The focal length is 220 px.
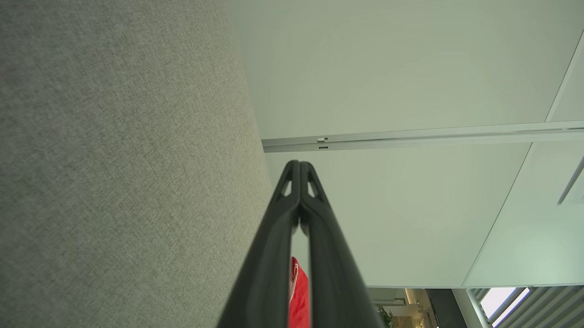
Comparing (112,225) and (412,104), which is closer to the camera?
(112,225)

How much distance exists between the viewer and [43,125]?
100 mm

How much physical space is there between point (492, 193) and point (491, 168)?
140 mm

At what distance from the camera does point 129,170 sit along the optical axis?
0.145m

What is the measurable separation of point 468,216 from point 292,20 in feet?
3.537

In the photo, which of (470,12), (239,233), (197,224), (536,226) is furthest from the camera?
(536,226)

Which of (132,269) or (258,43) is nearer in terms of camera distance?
(132,269)

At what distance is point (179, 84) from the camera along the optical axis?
0.198 metres

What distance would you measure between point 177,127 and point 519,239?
59.93 inches

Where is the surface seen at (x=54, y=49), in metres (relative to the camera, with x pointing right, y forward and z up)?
(-0.118, 0.104, 0.055)

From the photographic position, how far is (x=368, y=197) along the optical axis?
0.970 m

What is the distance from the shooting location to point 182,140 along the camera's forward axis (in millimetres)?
199

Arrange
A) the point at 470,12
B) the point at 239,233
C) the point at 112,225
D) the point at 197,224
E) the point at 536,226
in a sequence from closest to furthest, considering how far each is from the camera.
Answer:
the point at 112,225 < the point at 197,224 < the point at 239,233 < the point at 470,12 < the point at 536,226

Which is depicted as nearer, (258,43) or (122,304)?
(122,304)

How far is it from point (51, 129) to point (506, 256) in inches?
65.48

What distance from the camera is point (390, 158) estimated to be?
0.853 m

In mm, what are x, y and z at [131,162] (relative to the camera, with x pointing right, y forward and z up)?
(-107, 147, -2)

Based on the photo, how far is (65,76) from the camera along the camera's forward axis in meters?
0.109

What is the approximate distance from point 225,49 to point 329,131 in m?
0.561

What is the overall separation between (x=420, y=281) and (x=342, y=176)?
3.032ft

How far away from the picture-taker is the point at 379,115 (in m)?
0.757

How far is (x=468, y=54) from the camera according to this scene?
2.051 feet

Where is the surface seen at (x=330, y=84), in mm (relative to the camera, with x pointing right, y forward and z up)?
(120, 711, 236)
